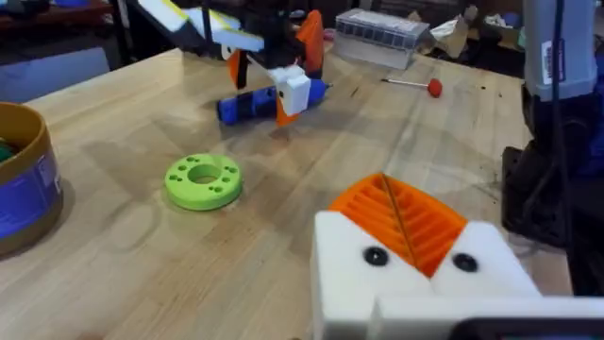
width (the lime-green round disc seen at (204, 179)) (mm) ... 87
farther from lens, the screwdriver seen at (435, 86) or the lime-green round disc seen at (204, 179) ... screwdriver
